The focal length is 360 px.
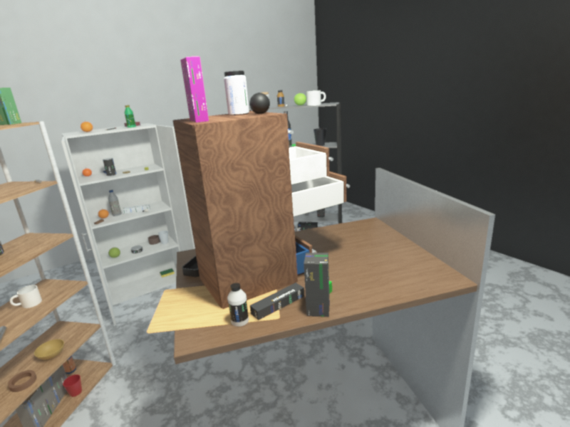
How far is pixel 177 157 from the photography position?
2.401 m

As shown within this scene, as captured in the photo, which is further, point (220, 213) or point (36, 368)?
point (36, 368)

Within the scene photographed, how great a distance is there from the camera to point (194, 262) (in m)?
1.511

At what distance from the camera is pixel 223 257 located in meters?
1.139

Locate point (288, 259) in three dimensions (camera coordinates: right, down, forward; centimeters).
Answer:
(1.4, 16.4, 127.3)

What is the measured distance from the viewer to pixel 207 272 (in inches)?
49.06

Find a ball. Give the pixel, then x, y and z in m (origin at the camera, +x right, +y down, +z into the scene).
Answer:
[259,103], at (-0.079, -0.344, 1.115)

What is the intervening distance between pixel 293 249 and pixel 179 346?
48.7 cm

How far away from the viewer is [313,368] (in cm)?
196.2

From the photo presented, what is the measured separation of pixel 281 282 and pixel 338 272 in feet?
0.772

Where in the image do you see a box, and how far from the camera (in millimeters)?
(276, 301), 1153 millimeters

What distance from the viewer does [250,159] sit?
3.585 ft

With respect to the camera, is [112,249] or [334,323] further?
[112,249]

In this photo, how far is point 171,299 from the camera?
1.267m

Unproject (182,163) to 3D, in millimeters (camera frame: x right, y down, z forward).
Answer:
(-342, -168, 1193)

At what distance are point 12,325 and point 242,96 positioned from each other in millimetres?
1445

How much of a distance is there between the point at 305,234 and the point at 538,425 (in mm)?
1323

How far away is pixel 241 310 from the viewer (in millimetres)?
1087

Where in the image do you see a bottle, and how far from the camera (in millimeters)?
(237, 305), 1077 millimeters

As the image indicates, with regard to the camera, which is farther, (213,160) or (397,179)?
(397,179)
